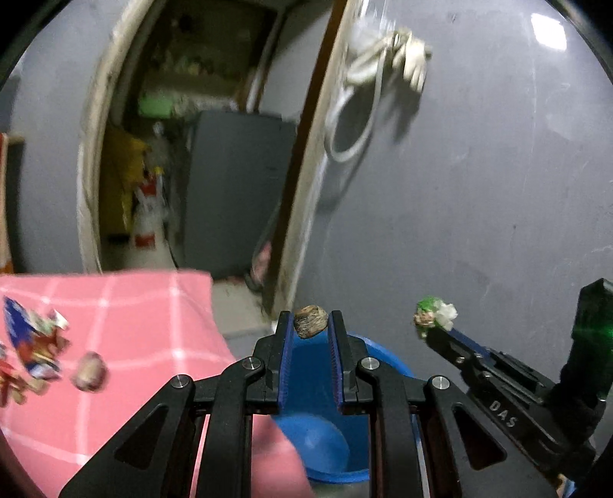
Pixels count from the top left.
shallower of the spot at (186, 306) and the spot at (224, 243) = the spot at (186, 306)
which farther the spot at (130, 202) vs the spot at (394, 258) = the spot at (130, 202)
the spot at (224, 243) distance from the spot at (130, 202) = 77.4 centimeters
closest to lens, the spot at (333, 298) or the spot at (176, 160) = the spot at (333, 298)
